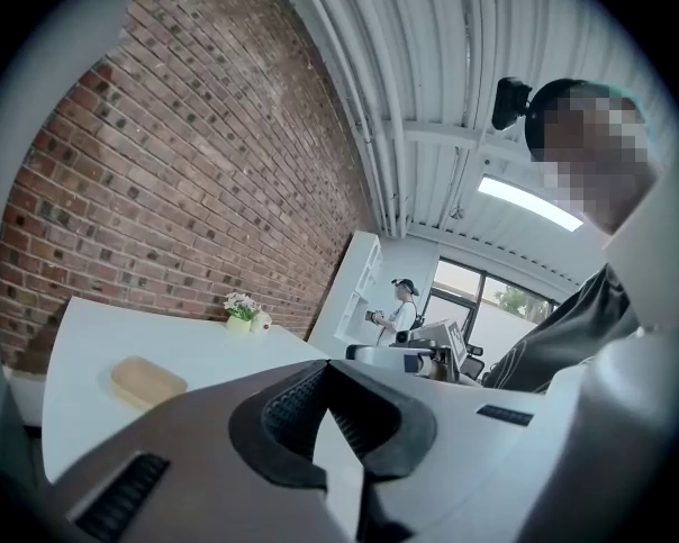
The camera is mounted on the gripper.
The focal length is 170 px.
The range from the camera to point x=271, y=328 is 1.03 m.
Of point x=175, y=329 and point x=463, y=169, the one farther from the camera is point x=463, y=169.
In camera coordinates, point x=428, y=152 has a depth of 1.50 m.
In camera coordinates, point x=351, y=125 has a depth of 1.24 m.
